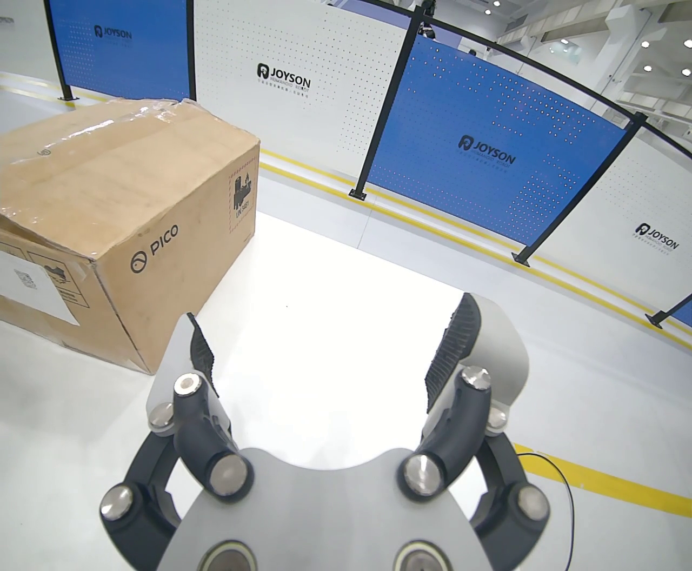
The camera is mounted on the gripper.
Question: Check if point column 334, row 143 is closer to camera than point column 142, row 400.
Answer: No.

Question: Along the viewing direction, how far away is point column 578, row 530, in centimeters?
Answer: It's 82 centimeters away.

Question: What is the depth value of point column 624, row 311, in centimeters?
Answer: Point column 624, row 311 sits about 202 centimeters away.

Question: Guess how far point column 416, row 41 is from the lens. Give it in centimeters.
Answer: Somewhere near 146 centimeters.

